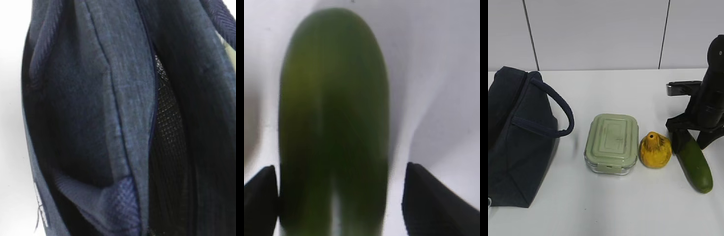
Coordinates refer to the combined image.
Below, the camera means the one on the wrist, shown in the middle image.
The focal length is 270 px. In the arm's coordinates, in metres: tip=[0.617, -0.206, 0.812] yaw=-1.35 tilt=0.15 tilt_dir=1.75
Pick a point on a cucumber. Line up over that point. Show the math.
Cucumber: at (334, 112)
Spot straight below the gripper: (340, 182)
Offset right in the image: about 0.000 m
Offset up in the image: about 0.039 m
Image right, in the arm's axes = (cos(yaw), sin(yaw)) = (cos(-1.35), sin(-1.35)) = (0.219, -0.976)
Image up, in the arm's axes = (-sin(yaw), cos(yaw)) = (0.976, 0.219)
Move = offset right * image right + offset up * image up = 0.000 * (0.219, -0.976) + 0.039 * (0.976, 0.219) = (0.038, 0.009) m
Target = tip + move = (0.617, -0.206) + (0.038, 0.009) = (0.655, -0.197) m
Length of the move = sqrt(0.038^2 + 0.009^2) = 0.039 m
Already lined up (within 0.02 m)? 0.039 >= 0.02, so no
